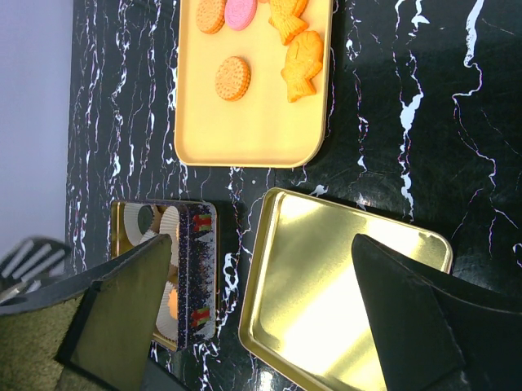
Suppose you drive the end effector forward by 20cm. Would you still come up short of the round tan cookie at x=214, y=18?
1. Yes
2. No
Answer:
1. Yes
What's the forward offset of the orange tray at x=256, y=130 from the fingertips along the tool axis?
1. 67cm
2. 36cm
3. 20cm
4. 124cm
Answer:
3. 20cm
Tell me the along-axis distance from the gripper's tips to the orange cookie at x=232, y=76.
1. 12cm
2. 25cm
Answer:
2. 25cm
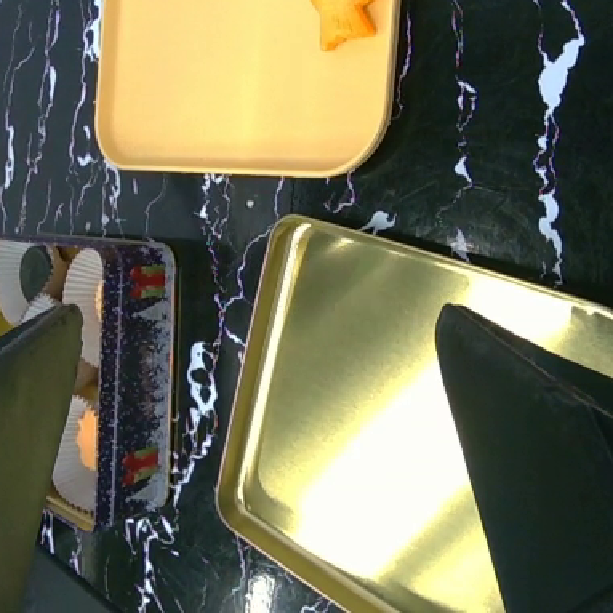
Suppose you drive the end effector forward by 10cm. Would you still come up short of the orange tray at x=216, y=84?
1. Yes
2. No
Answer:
1. Yes
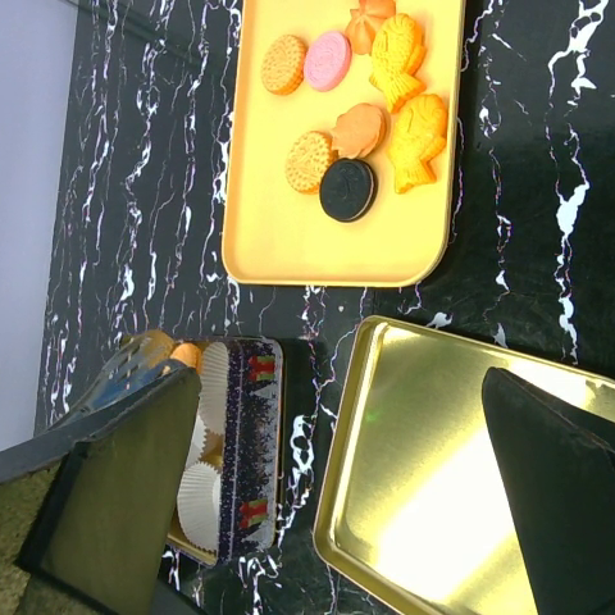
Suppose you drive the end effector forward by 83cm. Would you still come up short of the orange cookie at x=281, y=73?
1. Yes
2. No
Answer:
2. No
